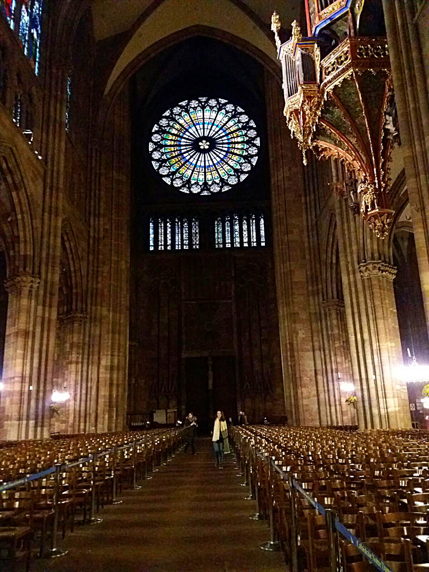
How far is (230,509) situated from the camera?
6738mm

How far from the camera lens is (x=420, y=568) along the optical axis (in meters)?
2.55

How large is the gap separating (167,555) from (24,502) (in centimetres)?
149

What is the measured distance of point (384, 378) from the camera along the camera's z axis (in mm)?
14648

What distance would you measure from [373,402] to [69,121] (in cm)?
1630

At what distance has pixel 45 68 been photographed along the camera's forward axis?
17.9m

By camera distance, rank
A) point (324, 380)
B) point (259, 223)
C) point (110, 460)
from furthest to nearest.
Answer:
1. point (259, 223)
2. point (324, 380)
3. point (110, 460)

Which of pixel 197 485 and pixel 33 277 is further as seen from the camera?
pixel 33 277

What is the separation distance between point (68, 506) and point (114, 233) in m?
18.8

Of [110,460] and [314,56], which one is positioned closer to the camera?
[110,460]

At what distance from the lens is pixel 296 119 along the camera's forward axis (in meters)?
12.2

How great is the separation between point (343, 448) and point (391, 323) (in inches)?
328

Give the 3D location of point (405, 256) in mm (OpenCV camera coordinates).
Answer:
(10985, -1692, 27938)

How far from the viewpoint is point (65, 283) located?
22047mm

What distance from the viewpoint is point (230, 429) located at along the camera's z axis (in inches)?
845

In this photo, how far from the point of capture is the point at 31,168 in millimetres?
16125

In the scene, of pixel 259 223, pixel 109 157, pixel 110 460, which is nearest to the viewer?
pixel 110 460

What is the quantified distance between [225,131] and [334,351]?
18.8m

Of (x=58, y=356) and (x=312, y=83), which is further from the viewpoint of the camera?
(x=58, y=356)

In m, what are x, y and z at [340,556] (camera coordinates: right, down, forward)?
(0.72, 1.54, 2.77)

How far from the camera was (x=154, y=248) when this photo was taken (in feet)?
104

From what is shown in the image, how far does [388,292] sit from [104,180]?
14.4 metres

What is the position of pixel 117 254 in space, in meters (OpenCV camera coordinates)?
(-4.69, -1.51, 23.45)
